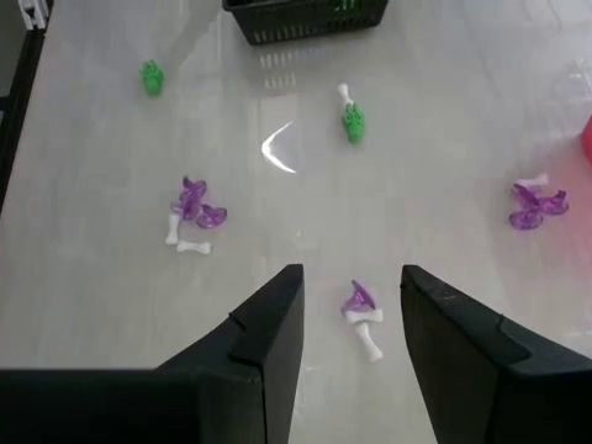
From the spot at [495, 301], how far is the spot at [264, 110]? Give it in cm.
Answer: 24.2
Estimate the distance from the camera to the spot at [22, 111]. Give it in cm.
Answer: 38.9
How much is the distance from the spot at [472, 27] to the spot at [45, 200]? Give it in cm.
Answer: 41.5
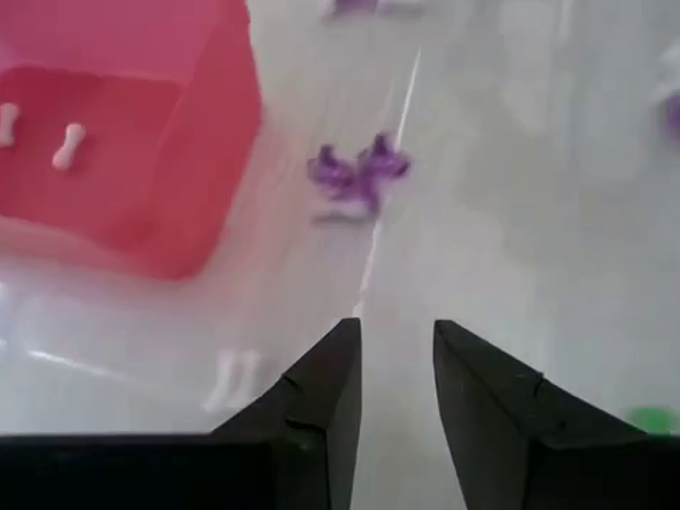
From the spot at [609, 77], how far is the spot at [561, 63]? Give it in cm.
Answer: 2.4
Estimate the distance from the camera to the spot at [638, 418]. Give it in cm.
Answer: 16.0
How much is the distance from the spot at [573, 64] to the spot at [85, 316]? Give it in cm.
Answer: 25.8
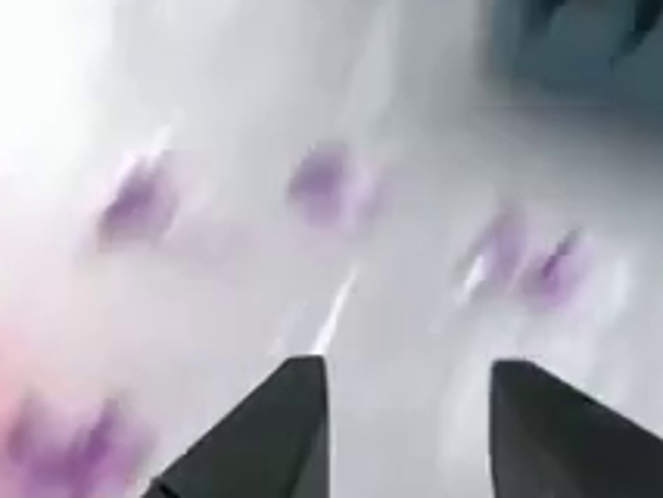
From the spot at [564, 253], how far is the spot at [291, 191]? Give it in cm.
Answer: 11.3
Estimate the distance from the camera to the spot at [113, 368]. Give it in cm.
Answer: 33.9
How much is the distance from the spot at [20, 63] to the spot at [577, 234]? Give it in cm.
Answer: 26.2
